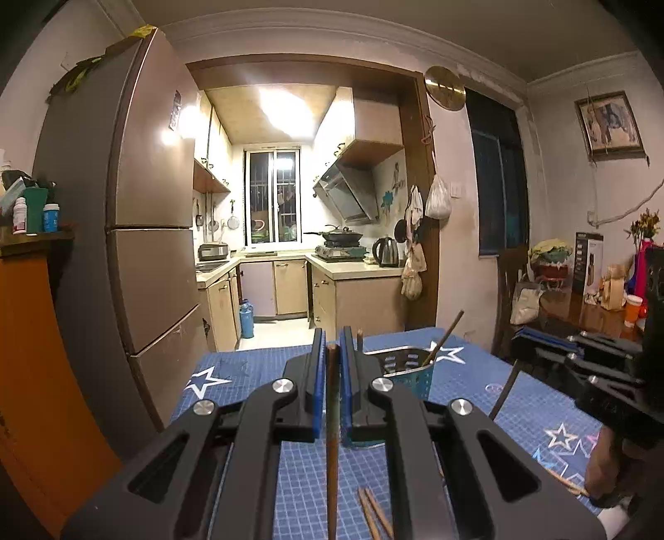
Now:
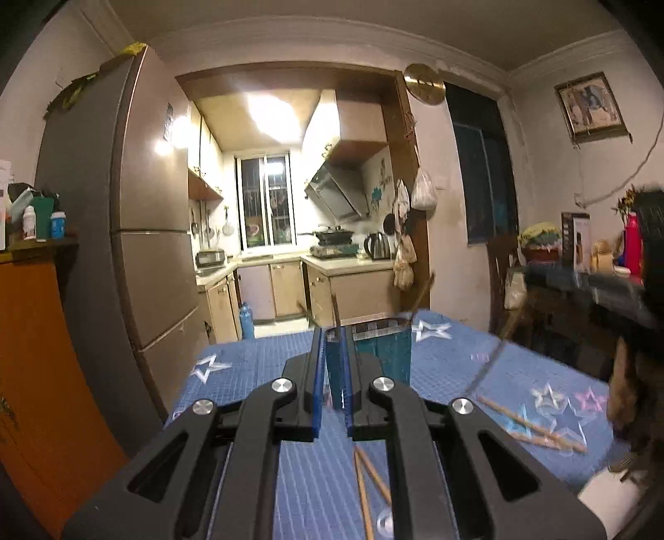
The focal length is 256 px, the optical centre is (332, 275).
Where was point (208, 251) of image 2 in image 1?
[211, 245]
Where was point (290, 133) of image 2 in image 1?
[302, 129]
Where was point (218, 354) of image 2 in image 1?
[216, 365]
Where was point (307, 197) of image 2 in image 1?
[316, 195]
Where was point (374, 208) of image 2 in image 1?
[384, 211]
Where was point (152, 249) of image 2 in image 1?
[151, 246]
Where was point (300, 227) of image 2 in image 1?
[306, 226]
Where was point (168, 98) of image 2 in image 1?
[176, 86]
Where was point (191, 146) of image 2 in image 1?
[198, 137]
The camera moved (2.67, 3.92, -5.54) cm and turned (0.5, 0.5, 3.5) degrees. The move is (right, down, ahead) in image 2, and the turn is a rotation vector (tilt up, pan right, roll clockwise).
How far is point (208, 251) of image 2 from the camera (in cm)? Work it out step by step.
Match in image 1: (211, 245)
Lens distortion: too large to triangulate
Depth ≈ 282.0 cm
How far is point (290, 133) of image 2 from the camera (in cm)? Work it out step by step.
Match in image 1: (302, 129)
Lens distortion: too large to triangulate
Depth ≈ 281.1 cm
